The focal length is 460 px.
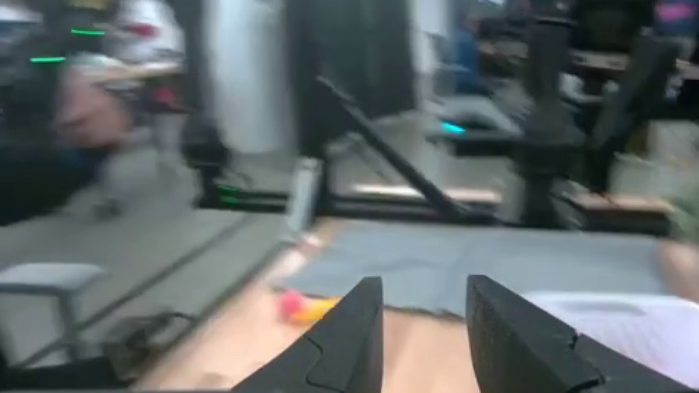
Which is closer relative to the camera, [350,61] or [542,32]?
[542,32]

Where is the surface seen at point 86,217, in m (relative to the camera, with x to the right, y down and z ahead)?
(-1.849, 0.149, 3.377)

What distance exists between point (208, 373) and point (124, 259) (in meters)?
2.46

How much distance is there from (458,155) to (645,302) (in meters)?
0.77

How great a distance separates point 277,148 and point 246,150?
25.8 cm

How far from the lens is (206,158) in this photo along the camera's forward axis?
34.67 inches

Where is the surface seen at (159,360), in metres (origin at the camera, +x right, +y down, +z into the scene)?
(-0.191, 0.166, 0.472)

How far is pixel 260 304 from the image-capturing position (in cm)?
56.8

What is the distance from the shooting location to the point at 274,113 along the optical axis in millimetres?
3940

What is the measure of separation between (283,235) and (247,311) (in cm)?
21.1

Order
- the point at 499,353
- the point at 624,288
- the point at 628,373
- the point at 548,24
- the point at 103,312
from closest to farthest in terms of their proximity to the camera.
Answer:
the point at 628,373, the point at 499,353, the point at 548,24, the point at 624,288, the point at 103,312

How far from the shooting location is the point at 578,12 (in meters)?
0.33

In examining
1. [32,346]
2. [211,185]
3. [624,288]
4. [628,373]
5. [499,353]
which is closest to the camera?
[628,373]

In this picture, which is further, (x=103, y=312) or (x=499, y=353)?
(x=103, y=312)

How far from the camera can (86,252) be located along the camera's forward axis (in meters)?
2.81

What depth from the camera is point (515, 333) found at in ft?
0.24

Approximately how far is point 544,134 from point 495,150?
43.9cm

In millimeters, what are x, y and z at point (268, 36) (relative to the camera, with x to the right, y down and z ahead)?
(-639, -1285, 3812)

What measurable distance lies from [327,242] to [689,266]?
48.9 cm

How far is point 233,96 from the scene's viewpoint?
3850 mm

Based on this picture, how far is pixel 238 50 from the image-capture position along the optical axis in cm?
378.6

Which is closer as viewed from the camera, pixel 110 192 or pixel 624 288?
pixel 624 288

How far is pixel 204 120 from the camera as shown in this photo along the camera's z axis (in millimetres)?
843
